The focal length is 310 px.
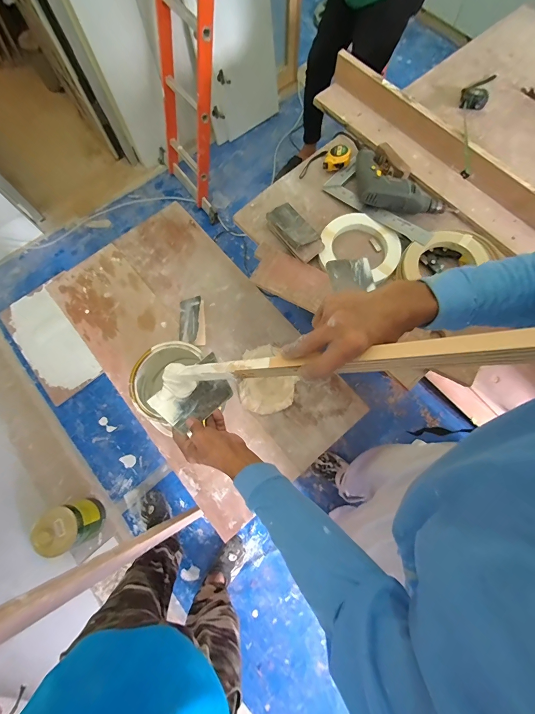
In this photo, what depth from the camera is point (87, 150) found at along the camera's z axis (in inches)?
81.19

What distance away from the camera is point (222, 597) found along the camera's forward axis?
1.06 metres

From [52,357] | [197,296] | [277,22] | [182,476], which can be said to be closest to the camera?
[182,476]

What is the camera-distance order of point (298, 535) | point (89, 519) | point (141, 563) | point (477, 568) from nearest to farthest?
point (477, 568) < point (298, 535) < point (141, 563) < point (89, 519)

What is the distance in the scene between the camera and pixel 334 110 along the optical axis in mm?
893

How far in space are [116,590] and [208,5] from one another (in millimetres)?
1870

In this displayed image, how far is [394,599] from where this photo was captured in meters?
0.33

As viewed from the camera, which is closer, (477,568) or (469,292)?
(477,568)

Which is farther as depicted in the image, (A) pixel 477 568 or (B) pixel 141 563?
(B) pixel 141 563

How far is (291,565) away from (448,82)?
1.31 metres

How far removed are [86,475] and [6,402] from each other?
20.87 inches

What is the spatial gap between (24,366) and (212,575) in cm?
133.4

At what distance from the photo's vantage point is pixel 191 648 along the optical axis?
0.55 m

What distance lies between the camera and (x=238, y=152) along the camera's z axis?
2.02 m

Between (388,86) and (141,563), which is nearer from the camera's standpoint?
(388,86)

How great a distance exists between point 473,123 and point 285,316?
75.6 centimetres

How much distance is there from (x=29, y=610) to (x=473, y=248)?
0.99 meters

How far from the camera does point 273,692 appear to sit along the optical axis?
1153mm

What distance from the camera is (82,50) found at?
1.38 meters

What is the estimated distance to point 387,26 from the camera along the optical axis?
1.16 metres

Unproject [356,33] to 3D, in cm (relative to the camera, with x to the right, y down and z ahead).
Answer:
(33.7, -122.6, 117.9)

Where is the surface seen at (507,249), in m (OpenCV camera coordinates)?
(0.570, -0.254, 0.739)

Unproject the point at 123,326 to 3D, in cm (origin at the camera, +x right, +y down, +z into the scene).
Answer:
(-40.9, -8.6, 88.0)
